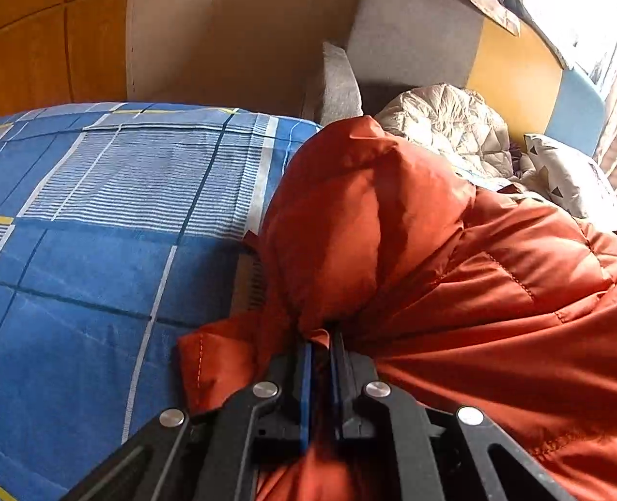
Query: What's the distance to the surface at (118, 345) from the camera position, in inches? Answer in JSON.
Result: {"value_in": 4.1}
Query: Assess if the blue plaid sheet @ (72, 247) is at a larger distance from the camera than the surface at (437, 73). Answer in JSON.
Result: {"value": false}
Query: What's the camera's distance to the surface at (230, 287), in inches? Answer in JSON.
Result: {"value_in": 5.4}
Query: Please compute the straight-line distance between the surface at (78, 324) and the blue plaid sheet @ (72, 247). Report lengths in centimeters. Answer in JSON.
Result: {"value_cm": 4.8}
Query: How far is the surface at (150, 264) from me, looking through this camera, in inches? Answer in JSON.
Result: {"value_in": 5.2}
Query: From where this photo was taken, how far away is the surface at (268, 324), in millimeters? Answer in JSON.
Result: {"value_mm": 118}
